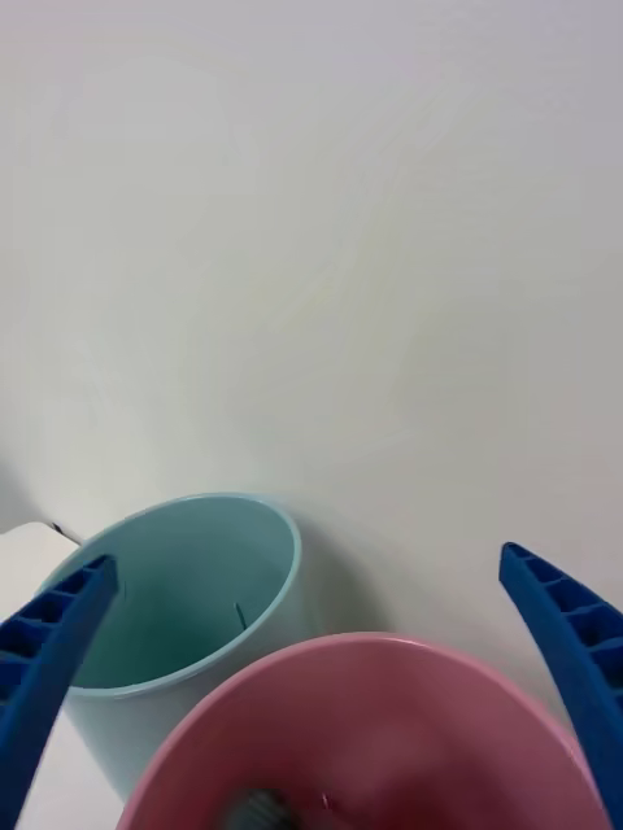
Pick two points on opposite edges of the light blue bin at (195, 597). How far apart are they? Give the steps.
Real span ≈ 15.6 cm
Edges: (65, 706), (285, 515)
Span in pixels = √((285 − 65)² + (706 − 515)²) = 291 px
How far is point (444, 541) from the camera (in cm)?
29.1
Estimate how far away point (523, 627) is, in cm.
28.2
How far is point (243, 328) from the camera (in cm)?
32.2
